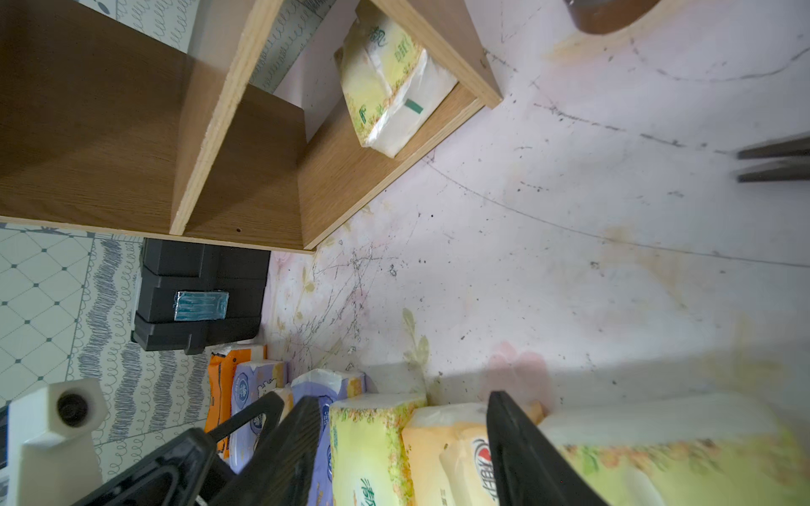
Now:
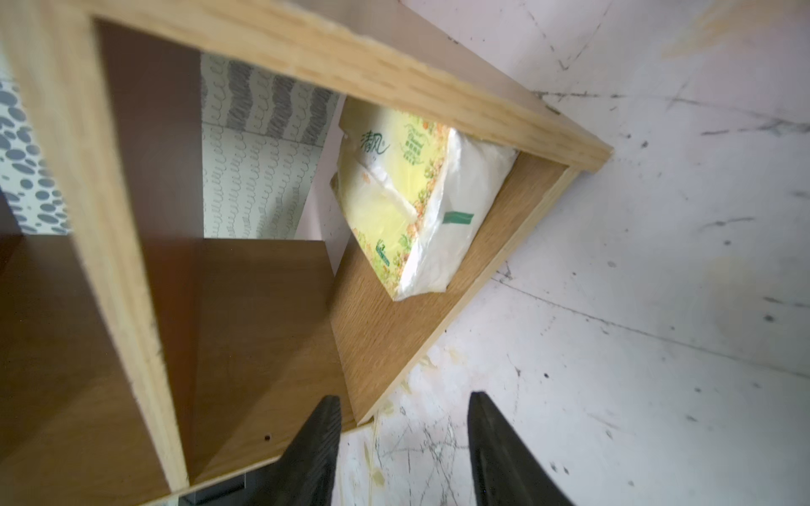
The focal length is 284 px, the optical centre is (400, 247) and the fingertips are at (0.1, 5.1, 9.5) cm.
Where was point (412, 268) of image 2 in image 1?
[379, 127]
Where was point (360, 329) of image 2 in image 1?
[324, 182]
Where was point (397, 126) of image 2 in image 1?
[396, 32]
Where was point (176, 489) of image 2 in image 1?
[172, 233]
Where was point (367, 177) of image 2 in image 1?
[366, 60]
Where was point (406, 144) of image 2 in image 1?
[398, 46]
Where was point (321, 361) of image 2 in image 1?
[285, 199]
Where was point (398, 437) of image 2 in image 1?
[333, 259]
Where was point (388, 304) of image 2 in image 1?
[351, 164]
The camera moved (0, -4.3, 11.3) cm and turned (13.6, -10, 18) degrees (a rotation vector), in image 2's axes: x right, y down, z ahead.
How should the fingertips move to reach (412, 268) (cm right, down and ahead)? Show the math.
Match in image 1: (379, 127)
Lens distortion: small, but non-square pixels can throw off triangulation
Depth by eye ≈ 14.9 cm
Right of the camera = (x - centre x) × depth / focal length = (412 - 400) × 14.9 / 284 = 0.6 cm
Down from the camera = (y - centre y) × depth / focal length = (268 - 247) × 14.9 / 284 = 1.1 cm
Offset = (right, down, depth) - fingertips = (0.6, 1.1, 14.9) - (0.1, 5.1, 9.5) = (0.5, -4.0, 5.4) cm
Between the fingers? no
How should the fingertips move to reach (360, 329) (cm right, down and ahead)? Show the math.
Match in image 1: (324, 182)
Lens distortion: small, but non-square pixels can throw off triangulation
Depth by eye ≈ 29.2 cm
Right of the camera ≈ -4.1 cm
Down from the camera ≈ 7.9 cm
Offset = (right, down, depth) - fingertips = (-4.1, 7.9, 29.2) - (0.1, 5.1, 9.5) = (-4.2, 2.8, 19.7) cm
Between the fingers? no
